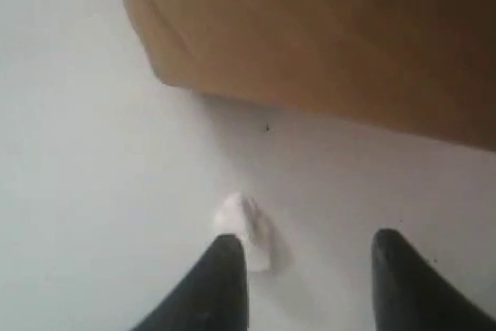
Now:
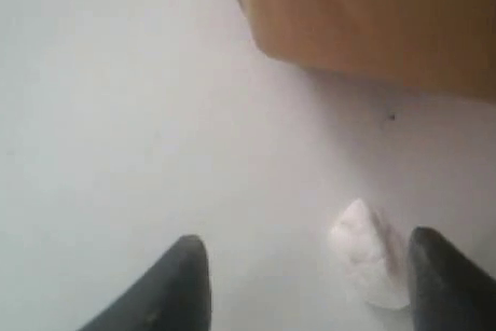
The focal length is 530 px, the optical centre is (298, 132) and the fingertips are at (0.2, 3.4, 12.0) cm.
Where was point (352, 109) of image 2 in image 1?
[233, 124]
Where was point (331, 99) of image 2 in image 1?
[217, 117]
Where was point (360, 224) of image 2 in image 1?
[235, 209]
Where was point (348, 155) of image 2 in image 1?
[229, 159]
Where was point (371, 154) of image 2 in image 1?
[248, 158]
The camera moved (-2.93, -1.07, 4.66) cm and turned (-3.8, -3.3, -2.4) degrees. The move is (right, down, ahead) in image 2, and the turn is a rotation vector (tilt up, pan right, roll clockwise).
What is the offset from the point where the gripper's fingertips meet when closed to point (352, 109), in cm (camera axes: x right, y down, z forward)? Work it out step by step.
Same point in image 1: (233, 124)
Lens distortion: small
With the camera's turn undone = (233, 124) rotated by (3.8, 3.3, 2.4) degrees = (265, 87)
Shift in x = 265 - 352 = -87 px
Pixels from centre = 265 - 298 = -33 px
Depth = (focal length * move right - pixels from centre * move ahead) / shift = (530 * (-2.93) - (-33) * 4.66) / (-87) = (-1552.9 - (-153.78)) / (-87) = -1399.12 / (-87) = 16.1 cm
Right of the camera = (x - centre x) * depth / focal length = (352 - 298) * 16.1 / 530 = 1.6 cm
Down from the camera = (y - centre y) * depth / focal length = (109 - 132) * 16.1 / 530 = -0.7 cm
Offset = (right, down, depth) - fingertips = (1.6, -0.7, 16.1) - (0.2, 3.4, 12.0) = (1.4, -4.1, 4.1) cm
Would closing now pinch that exact spot? no
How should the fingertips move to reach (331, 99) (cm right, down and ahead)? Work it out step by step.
Same point in image 1: (217, 117)
Lens distortion: small
With the camera's turn undone = (217, 117) rotated by (3.8, 3.3, 2.4) degrees = (249, 79)
Shift in x = 249 - 331 = -82 px
Pixels from centre = 249 - 298 = -49 px
Depth = (focal length * move right - pixels from centre * move ahead) / shift = (530 * (-2.93) - (-49) * 4.66) / (-82) = (-1552.9 - (-228.34)) / (-82) = -1324.56 / (-82) = 16.2 cm
Right of the camera = (x - centre x) * depth / focal length = (331 - 298) * 16.2 / 530 = 1.0 cm
Down from the camera = (y - centre y) * depth / focal length = (99 - 132) * 16.2 / 530 = -1.0 cm
Offset = (right, down, depth) - fingertips = (1.0, -1.0, 16.2) - (0.2, 3.4, 12.0) = (0.8, -4.4, 4.2) cm
Would closing now pinch that exact spot? no
